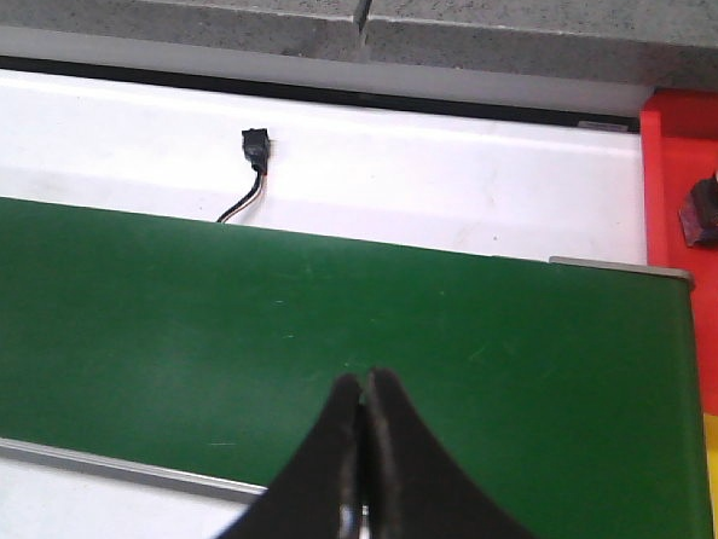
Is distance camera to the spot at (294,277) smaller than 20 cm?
no
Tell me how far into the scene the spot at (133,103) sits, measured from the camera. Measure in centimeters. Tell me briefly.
That's 53.2 cm.
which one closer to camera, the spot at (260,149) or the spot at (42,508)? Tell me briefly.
The spot at (42,508), I think.
